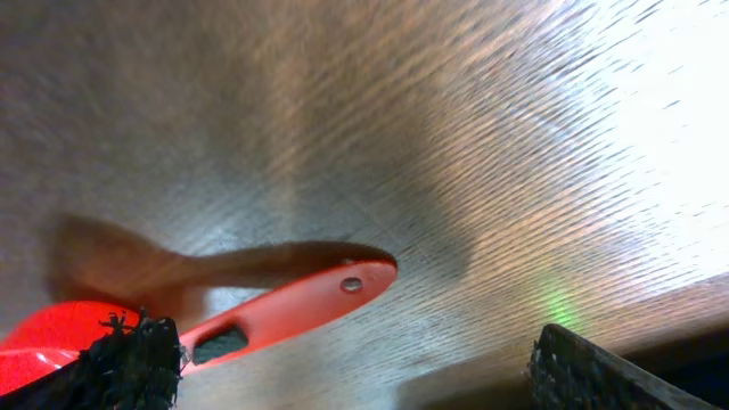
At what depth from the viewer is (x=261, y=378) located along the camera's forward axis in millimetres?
168

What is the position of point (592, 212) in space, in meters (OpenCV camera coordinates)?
(0.063, 0.002, 0.100)

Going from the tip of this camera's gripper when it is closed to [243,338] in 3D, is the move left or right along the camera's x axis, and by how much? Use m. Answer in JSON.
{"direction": "left", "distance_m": 0.039}

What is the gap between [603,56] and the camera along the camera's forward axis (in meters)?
0.077

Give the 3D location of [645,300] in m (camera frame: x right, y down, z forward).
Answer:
(0.091, 0.031, 0.117)

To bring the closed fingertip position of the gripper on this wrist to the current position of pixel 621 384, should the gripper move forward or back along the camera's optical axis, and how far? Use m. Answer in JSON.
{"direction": "back", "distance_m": 0.030}

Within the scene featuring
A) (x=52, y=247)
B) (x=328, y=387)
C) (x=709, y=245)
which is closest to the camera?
(x=709, y=245)

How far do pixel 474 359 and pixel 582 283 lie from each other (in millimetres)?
53

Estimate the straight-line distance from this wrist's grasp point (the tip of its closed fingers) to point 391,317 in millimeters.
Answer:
41

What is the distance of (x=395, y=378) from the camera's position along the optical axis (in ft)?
0.518

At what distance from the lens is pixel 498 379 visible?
0.151 m

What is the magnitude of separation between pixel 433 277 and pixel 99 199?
4.23 inches

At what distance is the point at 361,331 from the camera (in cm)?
14.0

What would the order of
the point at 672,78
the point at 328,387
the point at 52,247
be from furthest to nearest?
the point at 328,387 → the point at 52,247 → the point at 672,78

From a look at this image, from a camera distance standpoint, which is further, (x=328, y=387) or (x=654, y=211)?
(x=328, y=387)

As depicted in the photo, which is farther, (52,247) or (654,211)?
(52,247)

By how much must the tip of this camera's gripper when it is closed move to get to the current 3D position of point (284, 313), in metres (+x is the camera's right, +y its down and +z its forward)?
(-0.025, 0.000, 0.024)

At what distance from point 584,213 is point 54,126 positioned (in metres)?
0.146

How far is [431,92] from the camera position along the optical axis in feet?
0.279

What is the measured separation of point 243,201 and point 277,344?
0.235 feet

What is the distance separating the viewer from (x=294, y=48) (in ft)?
0.269

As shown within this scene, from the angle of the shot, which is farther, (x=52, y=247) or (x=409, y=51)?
(x=52, y=247)

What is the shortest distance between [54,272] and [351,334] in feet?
0.374

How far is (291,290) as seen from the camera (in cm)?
11.5

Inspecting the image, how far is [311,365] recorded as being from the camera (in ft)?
0.515

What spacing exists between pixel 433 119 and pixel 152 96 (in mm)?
70

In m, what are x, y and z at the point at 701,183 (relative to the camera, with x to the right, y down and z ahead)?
(0.085, -0.005, 0.092)
